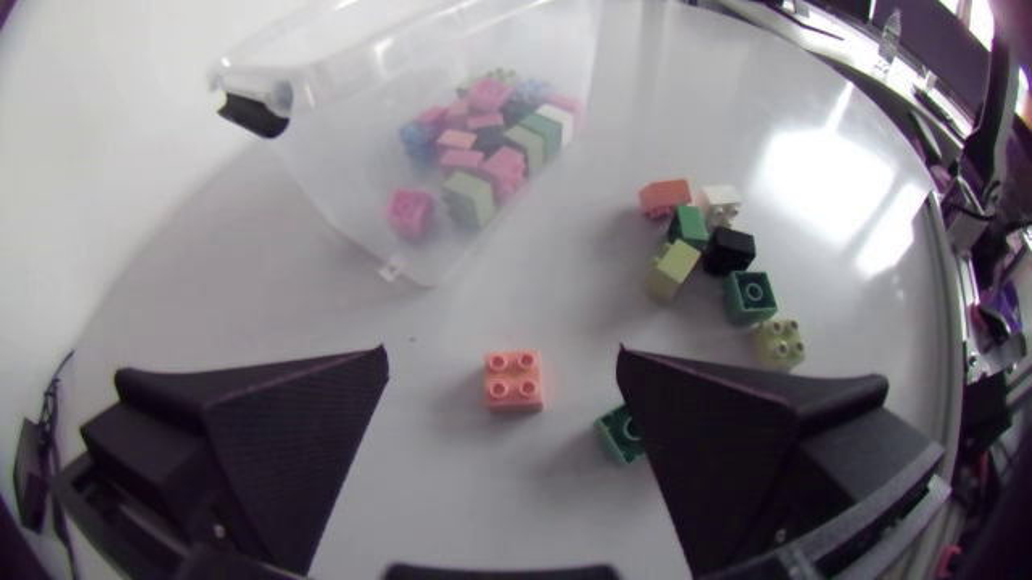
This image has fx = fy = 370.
Query: How wide should I open the fingers to get around the orange brick at <513, 382>? Roughly is fine. Write numbers in words.
Result: three centimetres
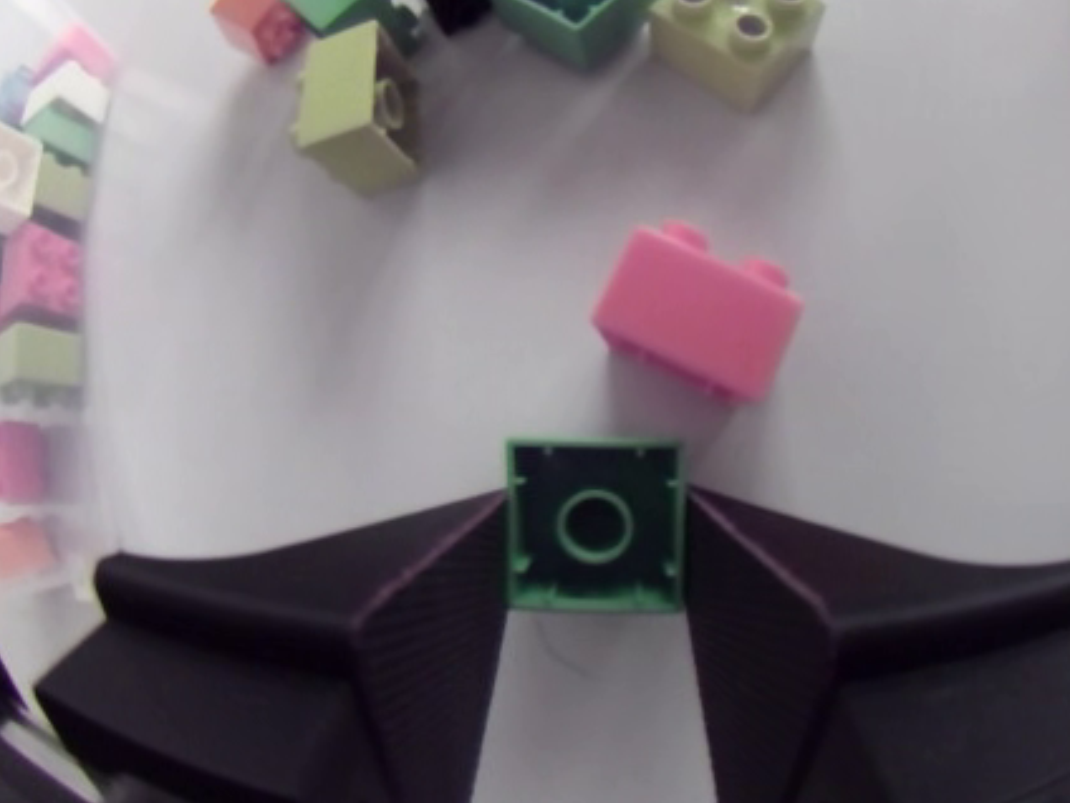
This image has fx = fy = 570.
Query: How wide should I open the fingers to get around the red-pink brick at <692, 311>? Roughly is fine. Write numbers in words.
Result: two centimetres
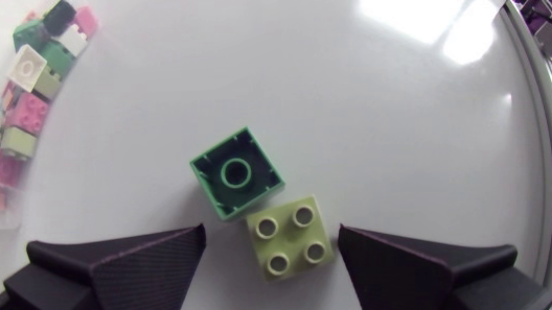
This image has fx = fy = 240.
Query: How wide should I open the fingers to get around the light green brick at <291, 239>? Roughly is fine. Write numbers in words.
Result: three centimetres
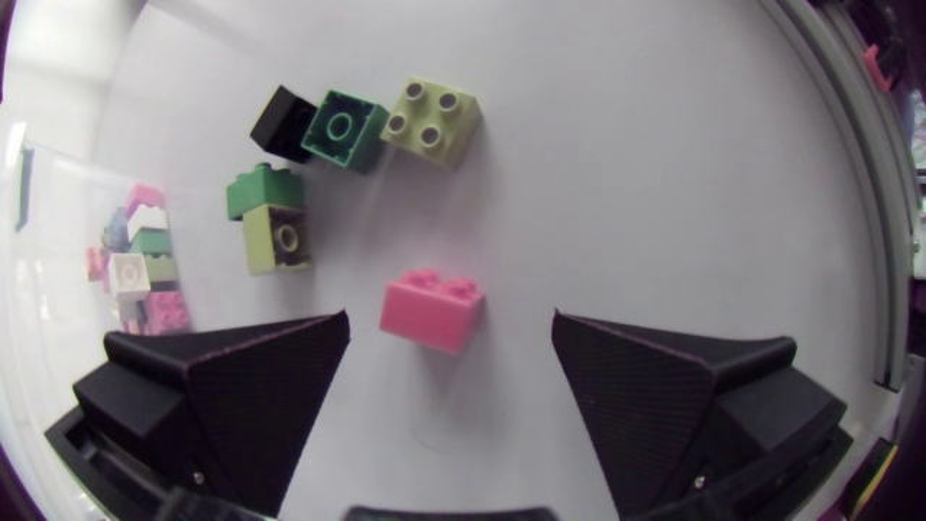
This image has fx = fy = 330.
Query: How wide should I open the fingers to get around the pale green brick at <433, 119>? Roughly is fine. Write numbers in words.
Result: three centimetres
